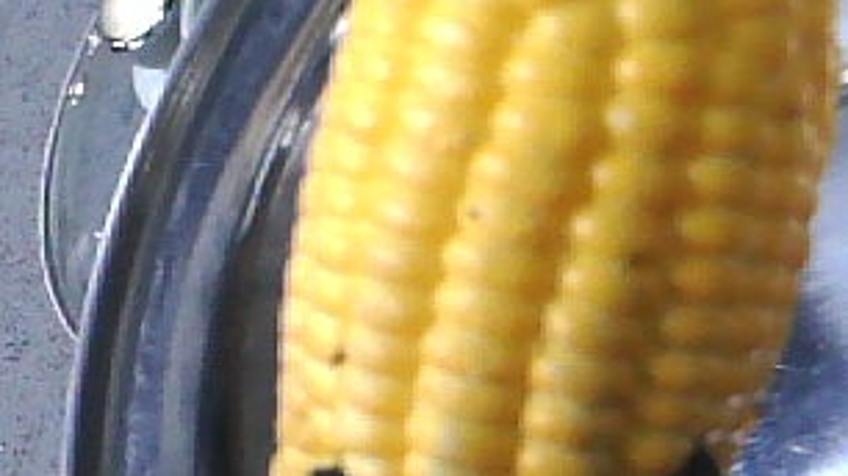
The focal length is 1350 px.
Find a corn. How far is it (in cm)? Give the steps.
Position in the image: (580, 120)
Endpoints: (313, 151), (800, 258)
Apparent size = √((800 - 313)² + (258 - 151)²) = 499 px
True size ≈ 3.8 cm
Distance from the camera = focal length · true size / apparent size = 1350 · 3.8 / 499 = 10.3 cm
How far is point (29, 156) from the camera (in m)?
0.537
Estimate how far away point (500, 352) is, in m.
0.095
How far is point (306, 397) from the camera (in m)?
0.103
